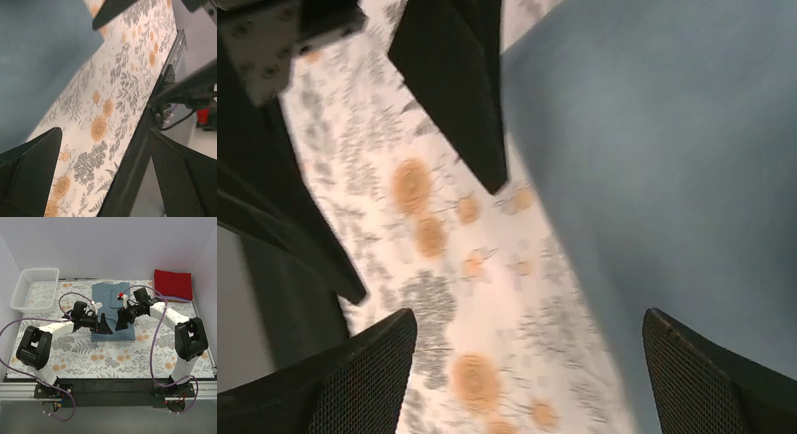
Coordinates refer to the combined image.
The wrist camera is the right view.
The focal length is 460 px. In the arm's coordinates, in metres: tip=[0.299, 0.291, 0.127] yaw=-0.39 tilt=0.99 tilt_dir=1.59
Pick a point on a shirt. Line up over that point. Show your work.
Shirt: at (707, 151)
Where the gripper would land: (631, 297)
Gap right in the picture ≈ 0.038 m
Gap up in the picture ≈ 0.071 m
Picture right, in the arm's axes = (cos(yaw), sin(yaw)) = (cos(-0.39), sin(-0.39)) = (0.925, -0.380)
Picture up, in the arm's axes = (-sin(yaw), cos(yaw)) = (0.380, 0.925)
Move = gap right × picture right + gap up × picture up = 0.038 × (0.925, -0.380) + 0.071 × (0.380, 0.925) = (0.062, 0.051) m
New position = tip + move = (0.299, 0.291) + (0.062, 0.051) = (0.361, 0.342) m
Distance to move = √(0.062² + 0.051²) = 0.080 m
Lined up before the move (within 0.02 m)? 0.080 ≥ 0.02, so no
